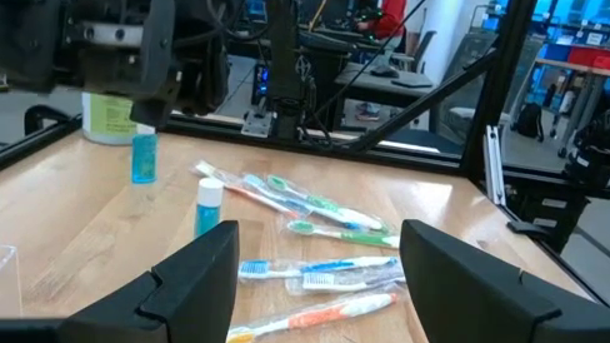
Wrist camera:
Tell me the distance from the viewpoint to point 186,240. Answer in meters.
0.429
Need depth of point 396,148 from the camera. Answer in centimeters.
81.1
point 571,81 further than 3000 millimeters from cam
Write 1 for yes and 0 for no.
1
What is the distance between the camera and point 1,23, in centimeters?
19.2
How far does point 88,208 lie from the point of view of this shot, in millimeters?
453
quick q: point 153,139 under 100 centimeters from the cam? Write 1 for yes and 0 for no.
1
